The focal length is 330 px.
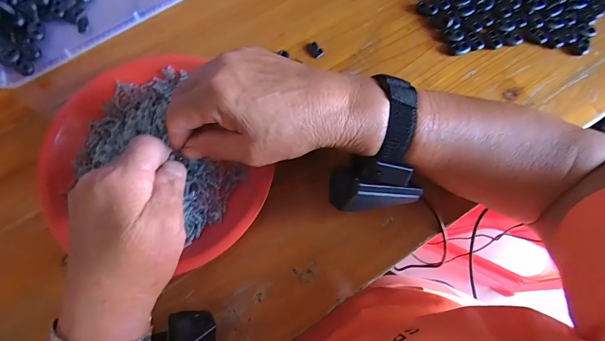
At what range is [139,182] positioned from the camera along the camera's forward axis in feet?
0.663

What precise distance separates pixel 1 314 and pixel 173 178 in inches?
8.02

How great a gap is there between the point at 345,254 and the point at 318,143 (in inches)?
4.66

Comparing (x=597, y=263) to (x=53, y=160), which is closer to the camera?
(x=597, y=263)

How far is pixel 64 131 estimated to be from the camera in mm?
292

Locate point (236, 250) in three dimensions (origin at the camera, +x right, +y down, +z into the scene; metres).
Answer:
(-0.058, 0.070, 0.291)

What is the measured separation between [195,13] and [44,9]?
15.2 centimetres

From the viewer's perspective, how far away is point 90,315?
18.9cm

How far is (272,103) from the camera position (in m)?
0.203

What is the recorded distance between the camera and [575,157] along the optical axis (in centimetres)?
22.9

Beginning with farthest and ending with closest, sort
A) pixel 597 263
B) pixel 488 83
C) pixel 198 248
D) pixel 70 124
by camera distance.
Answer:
pixel 488 83, pixel 70 124, pixel 198 248, pixel 597 263

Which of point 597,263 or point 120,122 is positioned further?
point 120,122

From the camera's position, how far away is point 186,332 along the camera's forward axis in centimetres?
21.8

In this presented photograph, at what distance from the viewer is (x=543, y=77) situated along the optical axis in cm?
34.1

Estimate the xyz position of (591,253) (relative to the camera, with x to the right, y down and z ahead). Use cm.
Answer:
(17.7, 5.1, 20.2)

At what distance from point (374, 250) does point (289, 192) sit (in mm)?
92

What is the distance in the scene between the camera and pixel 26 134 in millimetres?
336

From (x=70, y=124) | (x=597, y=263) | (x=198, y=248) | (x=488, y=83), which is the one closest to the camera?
(x=597, y=263)

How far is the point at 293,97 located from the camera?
0.208 metres

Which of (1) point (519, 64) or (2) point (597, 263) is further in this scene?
(1) point (519, 64)

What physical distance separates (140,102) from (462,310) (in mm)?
327

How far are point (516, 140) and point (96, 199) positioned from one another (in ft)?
0.910

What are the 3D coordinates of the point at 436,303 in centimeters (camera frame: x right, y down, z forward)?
(12.3, 12.1, 30.2)
